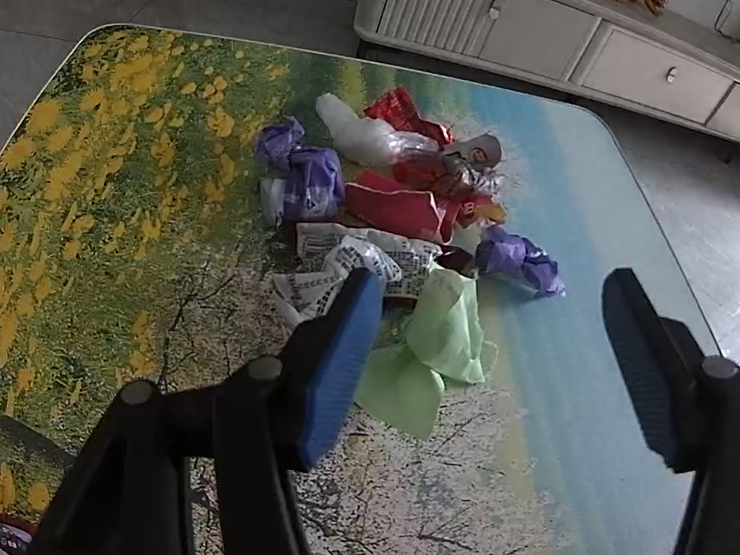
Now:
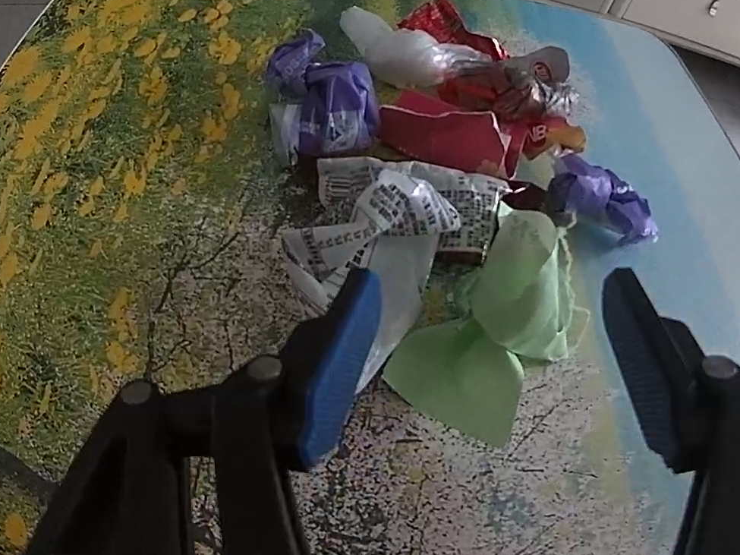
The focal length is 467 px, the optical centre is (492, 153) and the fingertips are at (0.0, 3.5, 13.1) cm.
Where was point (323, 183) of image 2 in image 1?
[301, 241]
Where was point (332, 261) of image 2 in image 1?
[307, 298]
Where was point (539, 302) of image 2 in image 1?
[451, 334]
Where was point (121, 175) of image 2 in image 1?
[139, 223]
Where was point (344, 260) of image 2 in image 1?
[316, 298]
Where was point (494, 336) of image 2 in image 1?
[421, 359]
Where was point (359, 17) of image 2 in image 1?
[331, 104]
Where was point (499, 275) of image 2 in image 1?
[424, 314]
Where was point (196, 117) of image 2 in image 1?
[200, 180]
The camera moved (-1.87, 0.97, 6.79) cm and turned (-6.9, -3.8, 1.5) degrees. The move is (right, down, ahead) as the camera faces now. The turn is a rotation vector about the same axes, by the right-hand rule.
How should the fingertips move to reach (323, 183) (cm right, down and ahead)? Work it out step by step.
Match in image 1: (301, 241)
Lens distortion: too large to triangulate
Depth by eye ≈ 19.6 cm
Right of the camera ≈ -7.4 cm
Down from the camera ≈ 1.3 cm
Offset = (right, down, depth) − fingertips = (-7.4, 1.3, 19.6) − (0.0, 3.5, 13.1) = (-7.4, -2.2, 6.5) cm
Would the fingertips close on that exact spot? no
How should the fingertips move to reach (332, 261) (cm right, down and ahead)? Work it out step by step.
Match in image 1: (307, 298)
Lens distortion: too large to triangulate
Depth by eye ≈ 15.1 cm
Right of the camera ≈ -5.5 cm
Down from the camera ≈ 3.7 cm
Offset = (right, down, depth) − fingertips = (-5.5, 3.7, 15.1) − (0.0, 3.5, 13.1) = (-5.5, 0.2, 2.0) cm
Would the fingertips close on that exact spot? no
